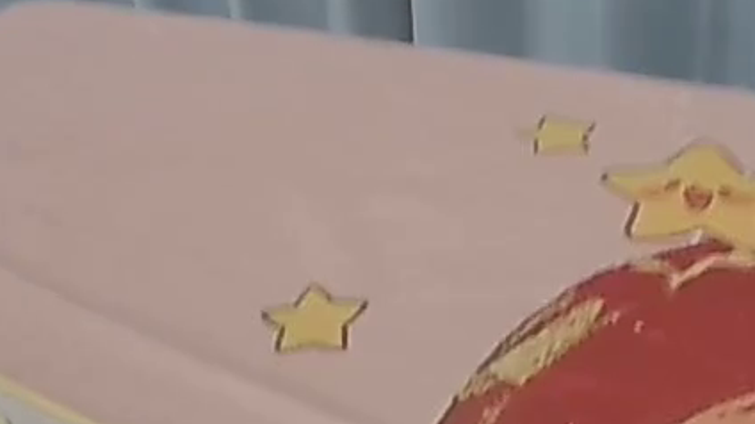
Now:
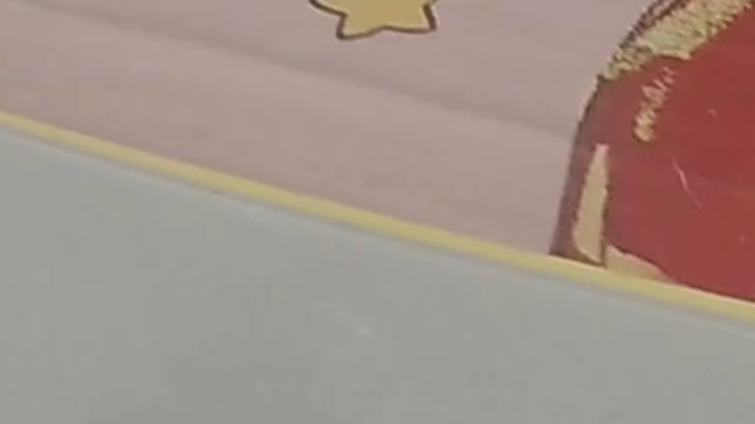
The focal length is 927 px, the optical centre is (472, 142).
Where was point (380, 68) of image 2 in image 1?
[302, 380]
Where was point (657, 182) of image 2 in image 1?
out of view
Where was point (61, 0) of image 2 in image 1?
[81, 295]
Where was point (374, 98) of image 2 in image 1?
[291, 406]
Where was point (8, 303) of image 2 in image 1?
out of view
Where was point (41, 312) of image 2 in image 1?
out of view
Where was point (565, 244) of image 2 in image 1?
out of view
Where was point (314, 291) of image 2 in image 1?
out of view
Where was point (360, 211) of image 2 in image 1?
out of view
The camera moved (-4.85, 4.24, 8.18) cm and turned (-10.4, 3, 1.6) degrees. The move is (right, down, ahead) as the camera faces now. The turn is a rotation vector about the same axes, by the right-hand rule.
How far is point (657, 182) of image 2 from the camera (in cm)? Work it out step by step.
In image 1: out of view, so can't triangulate
Depth by eye ~ 18.2 cm
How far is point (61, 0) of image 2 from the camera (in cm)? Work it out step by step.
In image 1: (81, 295)
Lens distortion: too large to triangulate
Depth by eye ~ 25.2 cm
